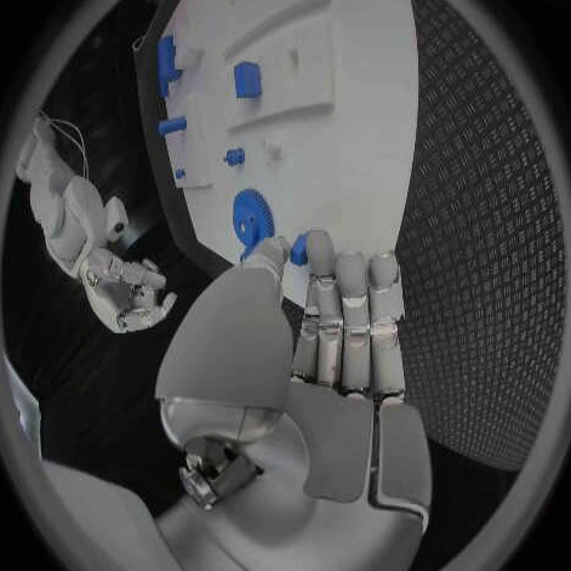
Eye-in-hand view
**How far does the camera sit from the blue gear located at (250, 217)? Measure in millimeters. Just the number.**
167

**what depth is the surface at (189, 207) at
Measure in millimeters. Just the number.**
310

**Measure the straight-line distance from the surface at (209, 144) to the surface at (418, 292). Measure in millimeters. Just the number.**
261

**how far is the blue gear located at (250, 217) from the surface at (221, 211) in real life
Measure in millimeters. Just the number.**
93

